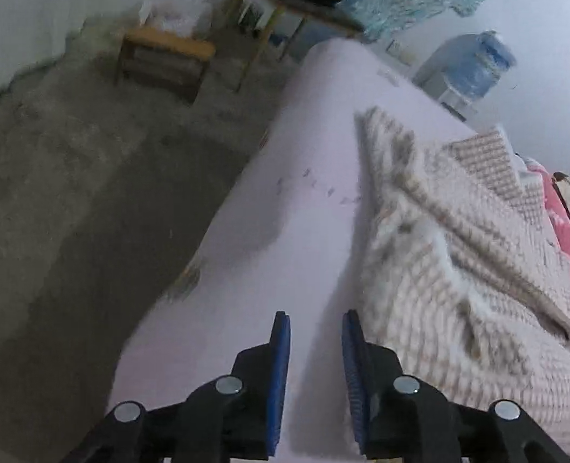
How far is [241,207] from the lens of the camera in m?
0.276

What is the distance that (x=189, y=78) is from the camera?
1.001m

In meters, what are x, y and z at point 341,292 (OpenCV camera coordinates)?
(0.039, 0.043, 0.229)

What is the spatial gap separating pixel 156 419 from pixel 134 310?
61.8cm

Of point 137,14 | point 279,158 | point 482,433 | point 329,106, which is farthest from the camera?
point 137,14

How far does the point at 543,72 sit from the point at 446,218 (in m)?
2.019

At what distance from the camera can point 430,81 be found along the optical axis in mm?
1658

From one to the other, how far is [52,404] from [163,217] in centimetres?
49.1

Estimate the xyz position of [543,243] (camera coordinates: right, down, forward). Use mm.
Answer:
(406, 16, 410)

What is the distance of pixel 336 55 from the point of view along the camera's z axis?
51.5cm

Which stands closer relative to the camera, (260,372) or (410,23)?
(260,372)

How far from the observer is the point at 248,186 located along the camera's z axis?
11.63 inches

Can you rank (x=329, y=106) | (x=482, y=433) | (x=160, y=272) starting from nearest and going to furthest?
(x=482, y=433)
(x=329, y=106)
(x=160, y=272)

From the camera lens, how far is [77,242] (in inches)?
24.75

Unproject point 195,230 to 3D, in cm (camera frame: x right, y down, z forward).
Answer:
(-21.5, -0.3, 78.0)

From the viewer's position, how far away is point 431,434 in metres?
0.056

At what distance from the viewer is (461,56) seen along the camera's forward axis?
1.476m

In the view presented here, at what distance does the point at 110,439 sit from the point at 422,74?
2070 millimetres

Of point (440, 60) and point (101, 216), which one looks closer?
point (101, 216)

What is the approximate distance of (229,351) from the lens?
182 mm

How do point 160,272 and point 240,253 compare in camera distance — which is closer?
point 240,253

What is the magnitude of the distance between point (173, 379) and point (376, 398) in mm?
144

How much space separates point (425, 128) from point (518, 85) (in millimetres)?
1711
